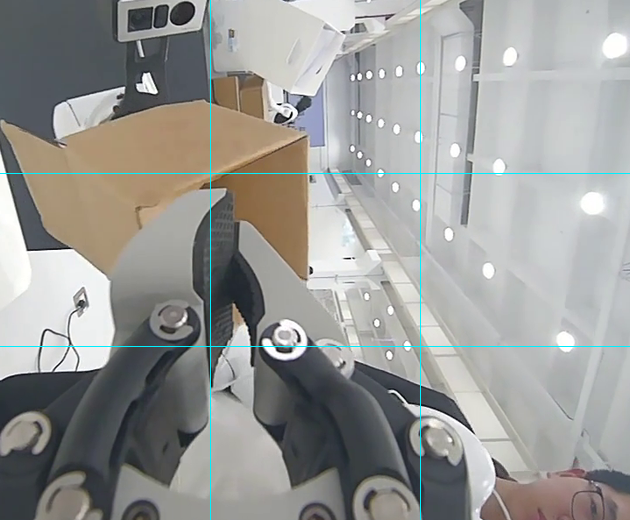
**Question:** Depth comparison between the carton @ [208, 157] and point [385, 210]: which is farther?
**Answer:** point [385, 210]

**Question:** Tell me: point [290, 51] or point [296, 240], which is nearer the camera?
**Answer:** point [296, 240]

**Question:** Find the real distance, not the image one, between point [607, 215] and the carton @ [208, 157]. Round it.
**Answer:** 490 centimetres

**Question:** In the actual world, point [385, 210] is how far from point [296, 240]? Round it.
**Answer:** 784 centimetres

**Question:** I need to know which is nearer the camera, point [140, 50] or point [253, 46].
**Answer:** point [140, 50]

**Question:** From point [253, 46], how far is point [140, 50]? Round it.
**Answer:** 92 centimetres

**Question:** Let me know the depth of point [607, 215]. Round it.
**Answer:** 424 centimetres

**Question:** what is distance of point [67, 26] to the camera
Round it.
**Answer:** 91 centimetres

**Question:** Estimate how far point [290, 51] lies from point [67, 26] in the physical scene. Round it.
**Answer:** 58 centimetres

